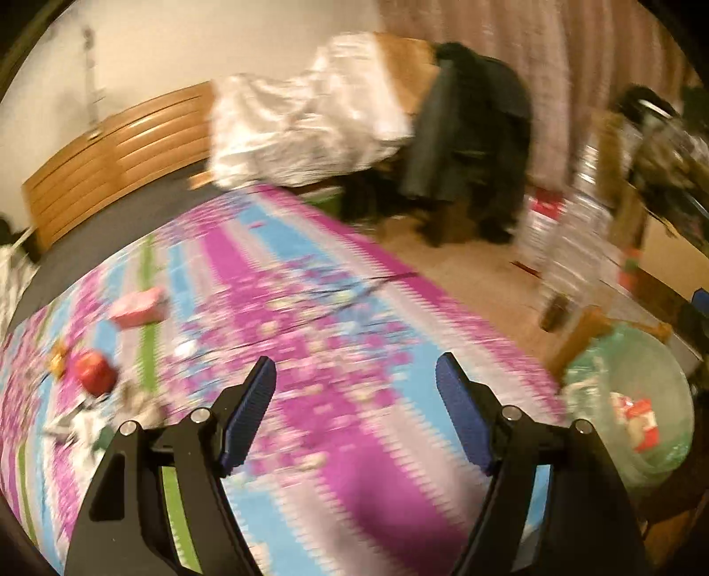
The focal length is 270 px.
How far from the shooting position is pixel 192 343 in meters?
0.339

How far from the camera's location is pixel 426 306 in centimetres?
36.0

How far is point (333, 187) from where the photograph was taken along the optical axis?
1.198m

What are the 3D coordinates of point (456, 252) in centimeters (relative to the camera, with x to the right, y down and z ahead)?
(52.6, -21.6, 136.8)

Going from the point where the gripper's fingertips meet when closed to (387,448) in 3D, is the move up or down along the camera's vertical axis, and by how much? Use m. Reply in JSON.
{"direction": "down", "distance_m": 0.112}

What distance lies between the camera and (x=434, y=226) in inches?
54.63

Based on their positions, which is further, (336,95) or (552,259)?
(336,95)

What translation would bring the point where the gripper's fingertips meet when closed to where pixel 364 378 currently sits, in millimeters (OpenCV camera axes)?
(9, 59, 156)

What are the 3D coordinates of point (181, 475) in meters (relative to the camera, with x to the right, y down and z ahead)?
(-0.044, 0.046, 0.046)

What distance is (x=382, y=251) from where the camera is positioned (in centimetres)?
47.9

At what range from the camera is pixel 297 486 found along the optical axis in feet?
0.657

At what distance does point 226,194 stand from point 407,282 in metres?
0.752

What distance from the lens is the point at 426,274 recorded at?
1231 millimetres

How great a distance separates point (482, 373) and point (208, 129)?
1.846m

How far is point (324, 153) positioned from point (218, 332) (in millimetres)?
983

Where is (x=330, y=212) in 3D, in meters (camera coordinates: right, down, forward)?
(-0.131, -0.390, 1.281)

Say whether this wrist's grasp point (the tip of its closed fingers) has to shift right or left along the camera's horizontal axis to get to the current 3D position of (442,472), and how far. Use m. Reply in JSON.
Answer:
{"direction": "right", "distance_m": 0.078}

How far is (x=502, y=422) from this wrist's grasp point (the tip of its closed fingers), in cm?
7.7

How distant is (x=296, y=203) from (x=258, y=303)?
0.408 metres

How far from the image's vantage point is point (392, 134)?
1121 mm

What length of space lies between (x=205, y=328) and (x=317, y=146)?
3.196 feet

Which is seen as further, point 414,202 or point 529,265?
point 414,202

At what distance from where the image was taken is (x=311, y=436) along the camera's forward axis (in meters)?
0.239

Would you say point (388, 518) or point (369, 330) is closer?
point (388, 518)

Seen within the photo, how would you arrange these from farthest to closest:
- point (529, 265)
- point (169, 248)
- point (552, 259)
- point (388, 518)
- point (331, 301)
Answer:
1. point (529, 265)
2. point (552, 259)
3. point (169, 248)
4. point (331, 301)
5. point (388, 518)

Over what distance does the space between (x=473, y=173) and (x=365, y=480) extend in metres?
1.142

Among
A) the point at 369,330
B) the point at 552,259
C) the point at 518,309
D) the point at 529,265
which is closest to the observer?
the point at 369,330
